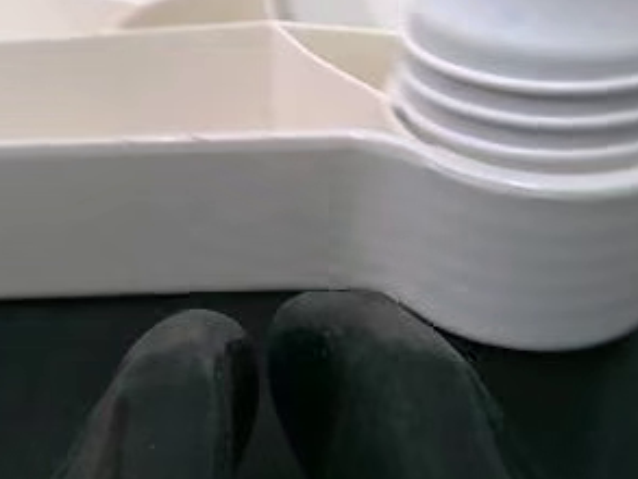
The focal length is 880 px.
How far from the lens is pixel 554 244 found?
0.418 feet

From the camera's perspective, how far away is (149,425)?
2.64 inches

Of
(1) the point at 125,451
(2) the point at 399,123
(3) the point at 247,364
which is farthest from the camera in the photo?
(2) the point at 399,123

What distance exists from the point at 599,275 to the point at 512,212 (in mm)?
17

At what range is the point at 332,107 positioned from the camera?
152 millimetres

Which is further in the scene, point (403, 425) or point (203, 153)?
point (203, 153)

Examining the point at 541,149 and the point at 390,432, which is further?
the point at 541,149

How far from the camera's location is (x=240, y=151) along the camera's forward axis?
0.13 m

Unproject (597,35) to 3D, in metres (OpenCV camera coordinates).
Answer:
(0.033, -0.024, 0.112)

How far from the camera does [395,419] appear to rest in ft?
0.23

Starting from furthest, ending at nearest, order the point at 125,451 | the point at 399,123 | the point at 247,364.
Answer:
the point at 399,123 → the point at 247,364 → the point at 125,451

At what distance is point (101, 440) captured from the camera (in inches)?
2.66

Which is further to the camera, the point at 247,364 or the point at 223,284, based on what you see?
the point at 223,284

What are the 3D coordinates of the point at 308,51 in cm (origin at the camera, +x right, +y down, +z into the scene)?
(-0.2, -3.3, 15.6)

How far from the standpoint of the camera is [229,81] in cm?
16.0

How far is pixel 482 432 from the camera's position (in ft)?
0.23

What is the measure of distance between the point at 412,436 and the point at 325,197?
72 millimetres

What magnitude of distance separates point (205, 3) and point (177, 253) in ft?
0.20

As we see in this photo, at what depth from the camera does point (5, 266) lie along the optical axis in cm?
14.3

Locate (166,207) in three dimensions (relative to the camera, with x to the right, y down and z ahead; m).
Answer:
(-0.024, -0.005, 0.136)

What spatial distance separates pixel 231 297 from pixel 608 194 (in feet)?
0.20

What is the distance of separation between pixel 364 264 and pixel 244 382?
0.05 meters
